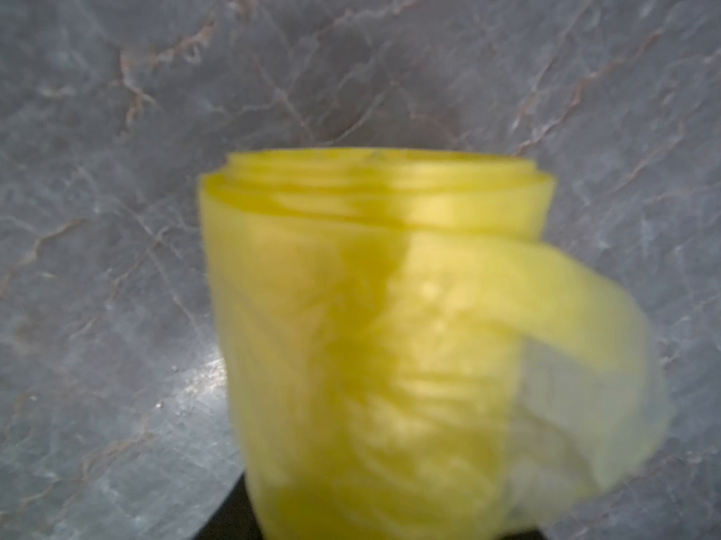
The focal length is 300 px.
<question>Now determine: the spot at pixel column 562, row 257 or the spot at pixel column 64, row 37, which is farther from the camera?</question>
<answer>the spot at pixel column 562, row 257</answer>
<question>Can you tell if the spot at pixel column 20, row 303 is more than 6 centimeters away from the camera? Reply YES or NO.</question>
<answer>YES</answer>
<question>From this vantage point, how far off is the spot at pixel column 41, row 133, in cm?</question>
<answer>approx. 7.1 centimeters</answer>
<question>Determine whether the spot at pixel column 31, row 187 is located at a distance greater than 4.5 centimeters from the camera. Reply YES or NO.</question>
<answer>YES</answer>
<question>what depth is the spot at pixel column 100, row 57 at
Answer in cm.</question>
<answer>approx. 6.7 centimeters</answer>
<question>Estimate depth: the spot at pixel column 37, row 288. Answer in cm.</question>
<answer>approx. 8.3 centimeters</answer>
